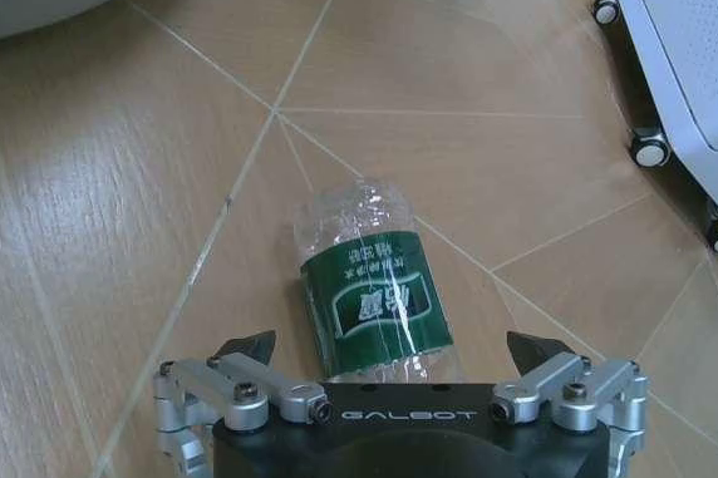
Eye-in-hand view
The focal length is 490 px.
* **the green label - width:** 0.059m
